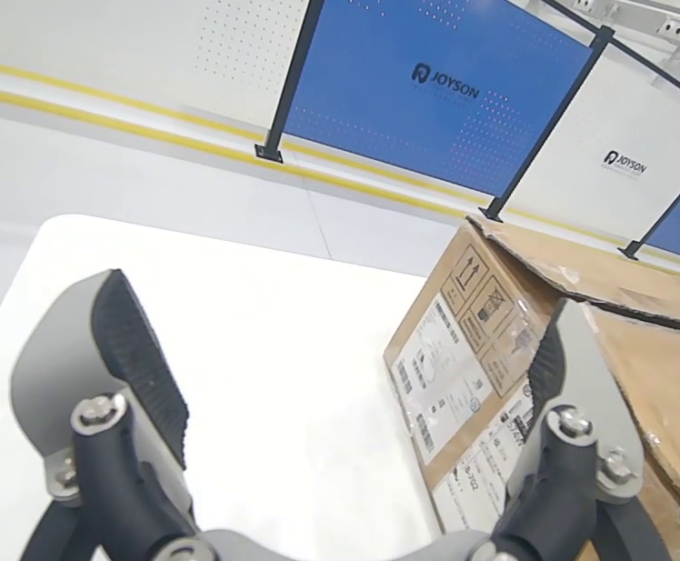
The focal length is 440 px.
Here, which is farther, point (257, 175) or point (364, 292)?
point (257, 175)

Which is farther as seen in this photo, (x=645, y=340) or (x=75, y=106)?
(x=75, y=106)

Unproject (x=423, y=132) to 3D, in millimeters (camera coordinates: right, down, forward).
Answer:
(446, -794, 2315)

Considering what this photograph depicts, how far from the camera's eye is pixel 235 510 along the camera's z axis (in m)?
0.27

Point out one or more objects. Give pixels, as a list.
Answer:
- box [623,385]

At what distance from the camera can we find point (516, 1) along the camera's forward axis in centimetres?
202.2

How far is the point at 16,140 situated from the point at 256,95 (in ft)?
3.29

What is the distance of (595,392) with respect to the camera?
99mm

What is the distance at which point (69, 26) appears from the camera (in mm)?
1719

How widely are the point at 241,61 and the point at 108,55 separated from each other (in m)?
0.56

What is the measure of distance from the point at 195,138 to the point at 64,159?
60.2 centimetres

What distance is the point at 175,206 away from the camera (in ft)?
5.20

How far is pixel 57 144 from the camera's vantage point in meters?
1.59

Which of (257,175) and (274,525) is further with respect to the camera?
(257,175)

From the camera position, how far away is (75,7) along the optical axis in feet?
5.51

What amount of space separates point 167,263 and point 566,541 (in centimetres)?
41.1

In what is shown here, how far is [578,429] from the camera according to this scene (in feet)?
0.29

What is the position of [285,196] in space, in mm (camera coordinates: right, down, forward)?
(-240, -378, 1961)
